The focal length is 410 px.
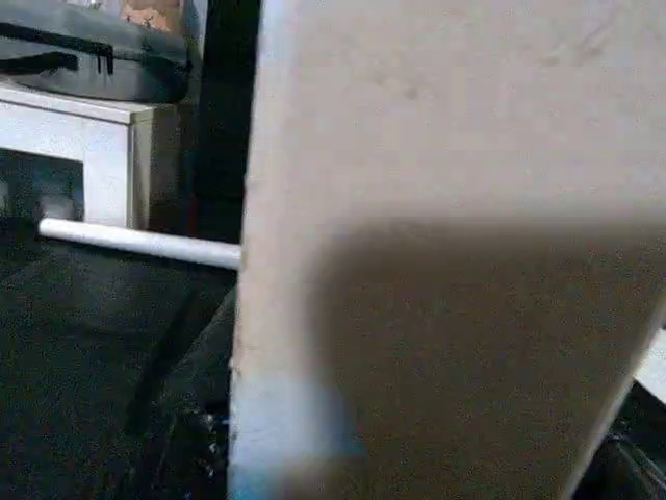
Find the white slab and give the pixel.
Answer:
(437, 209)

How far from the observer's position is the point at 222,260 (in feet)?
1.838
